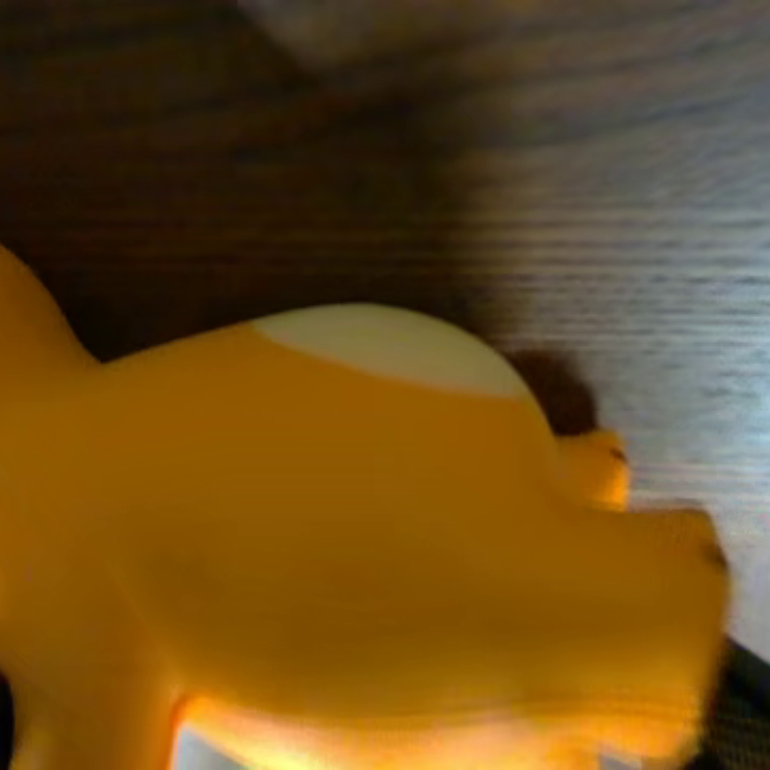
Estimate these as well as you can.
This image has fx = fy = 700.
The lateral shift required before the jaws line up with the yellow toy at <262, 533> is 11 mm to the left.
